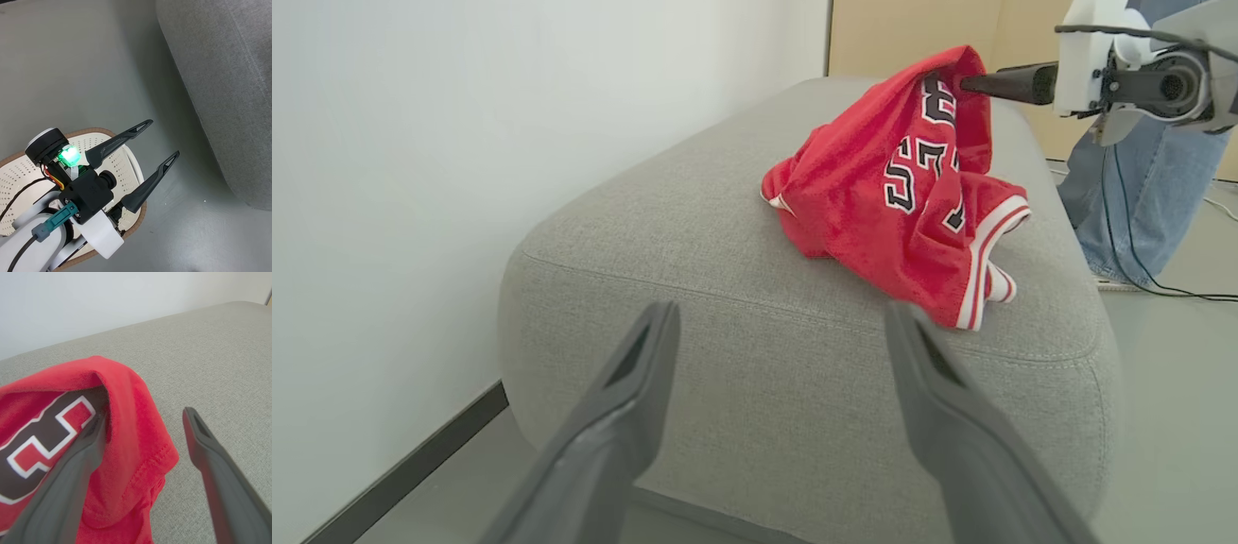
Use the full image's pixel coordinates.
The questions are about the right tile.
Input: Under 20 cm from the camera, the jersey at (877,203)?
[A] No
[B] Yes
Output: A
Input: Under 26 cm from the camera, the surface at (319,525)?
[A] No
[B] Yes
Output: A
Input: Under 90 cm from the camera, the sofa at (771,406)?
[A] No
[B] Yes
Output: B
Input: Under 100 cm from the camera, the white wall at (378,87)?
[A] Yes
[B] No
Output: A
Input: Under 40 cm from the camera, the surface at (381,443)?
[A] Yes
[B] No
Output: B
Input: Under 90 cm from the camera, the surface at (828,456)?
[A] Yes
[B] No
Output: A
